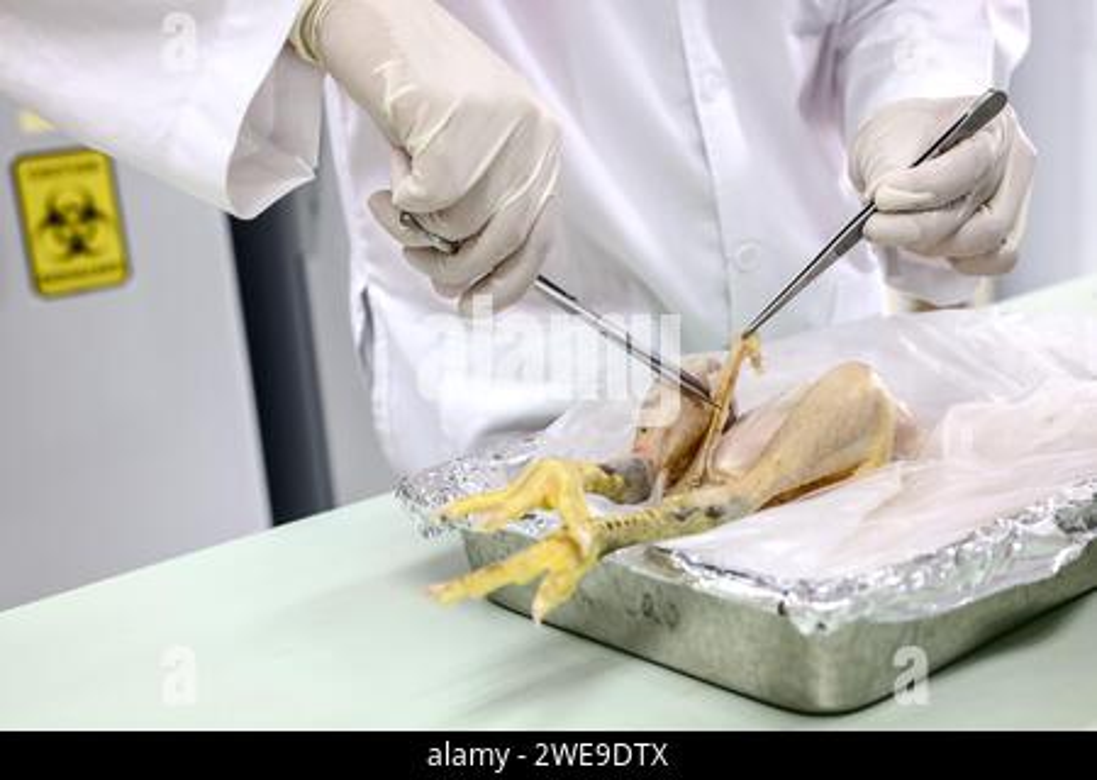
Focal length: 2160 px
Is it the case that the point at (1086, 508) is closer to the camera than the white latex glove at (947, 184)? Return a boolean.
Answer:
True
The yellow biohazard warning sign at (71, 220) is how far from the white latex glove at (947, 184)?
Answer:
Roughly 0.818 m in a straight line.
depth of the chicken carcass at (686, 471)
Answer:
1.115 m or so.
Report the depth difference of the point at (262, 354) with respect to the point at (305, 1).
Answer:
Roughly 0.911 m farther from the camera.
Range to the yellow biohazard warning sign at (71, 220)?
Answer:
About 1.726 m from the camera.
